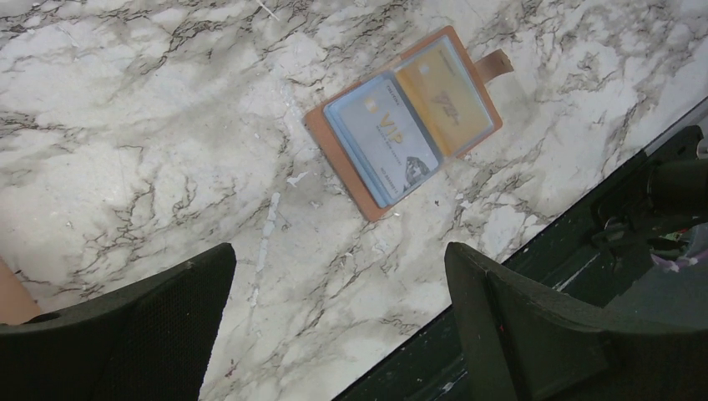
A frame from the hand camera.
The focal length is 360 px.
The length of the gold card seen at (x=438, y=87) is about 91 millimetres.
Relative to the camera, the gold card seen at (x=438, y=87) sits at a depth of 313 millimetres.
